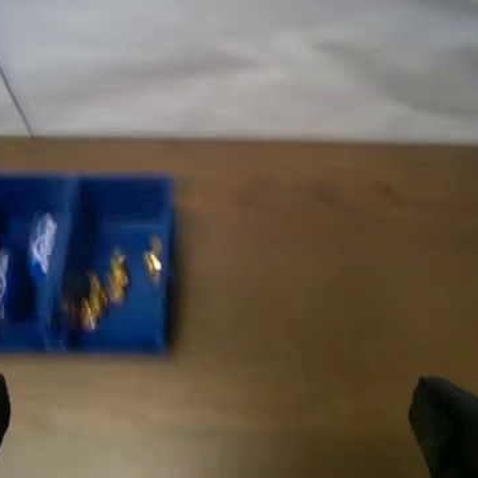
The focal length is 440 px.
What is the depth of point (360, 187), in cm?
52.6
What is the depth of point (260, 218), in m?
0.501
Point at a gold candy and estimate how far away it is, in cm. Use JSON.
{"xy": [117, 276], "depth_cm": 45.3}
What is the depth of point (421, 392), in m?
0.097
